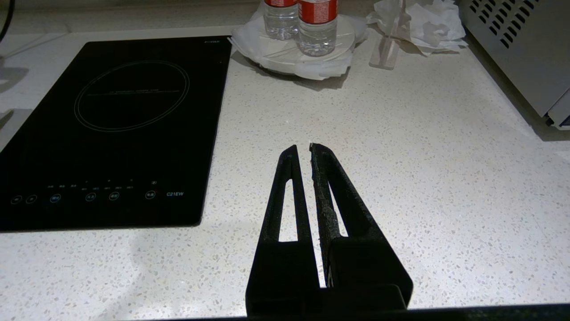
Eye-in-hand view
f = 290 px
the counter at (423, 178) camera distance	375 mm
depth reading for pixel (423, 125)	433 mm
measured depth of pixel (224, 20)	624 mm
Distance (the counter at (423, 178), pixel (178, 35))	552 mm
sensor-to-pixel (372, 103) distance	467 mm
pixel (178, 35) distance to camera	605 mm
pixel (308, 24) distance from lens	458 mm
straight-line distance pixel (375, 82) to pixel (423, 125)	118 mm
